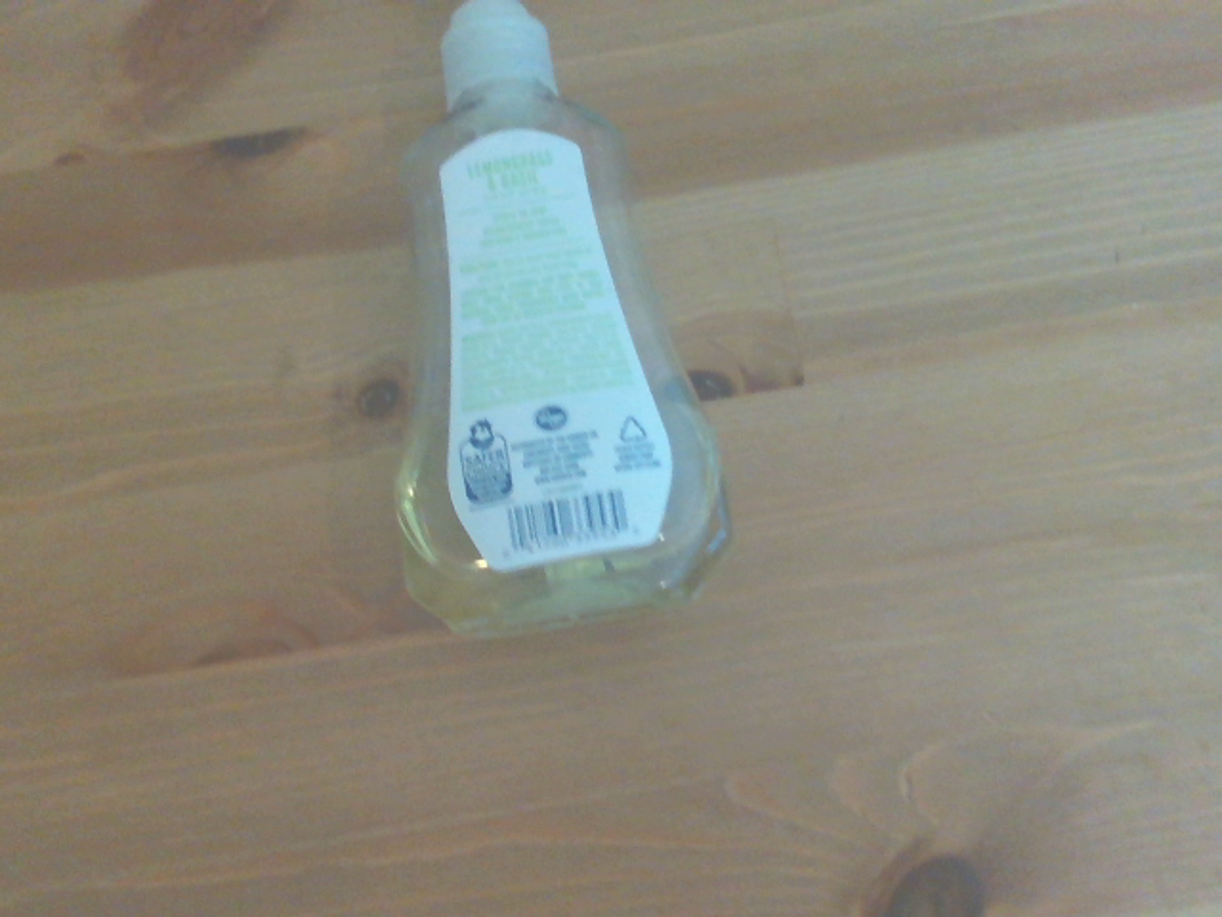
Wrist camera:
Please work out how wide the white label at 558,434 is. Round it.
4 centimeters
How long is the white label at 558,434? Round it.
11 centimeters
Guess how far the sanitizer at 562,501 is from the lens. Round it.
25 centimeters
